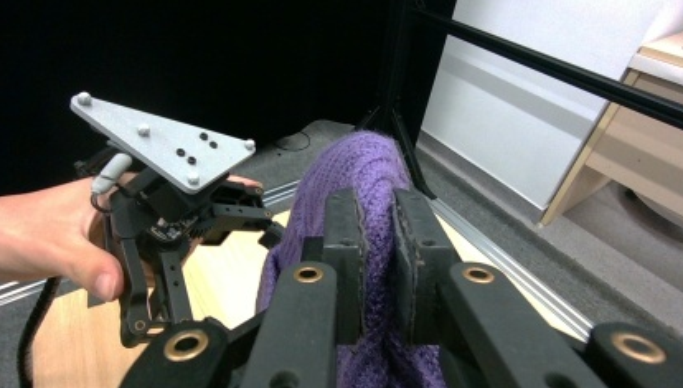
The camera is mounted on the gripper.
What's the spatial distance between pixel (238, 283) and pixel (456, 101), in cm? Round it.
142 cm

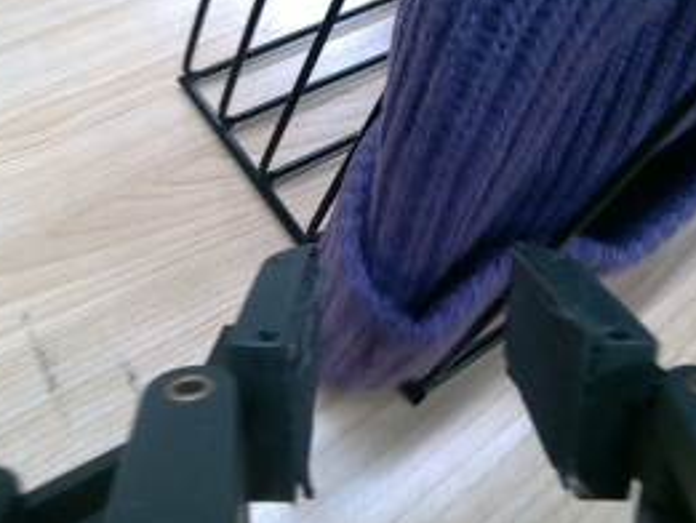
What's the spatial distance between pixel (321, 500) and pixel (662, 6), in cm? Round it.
14 cm

